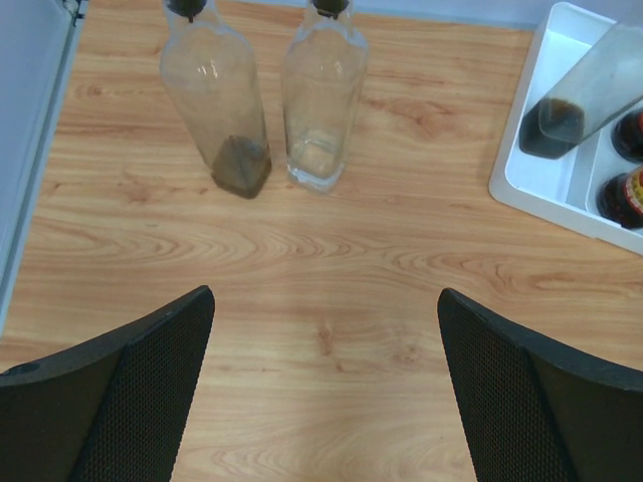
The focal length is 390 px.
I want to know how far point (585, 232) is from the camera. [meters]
0.444 m

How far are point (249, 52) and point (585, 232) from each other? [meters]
0.407 m

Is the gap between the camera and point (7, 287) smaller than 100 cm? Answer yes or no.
yes

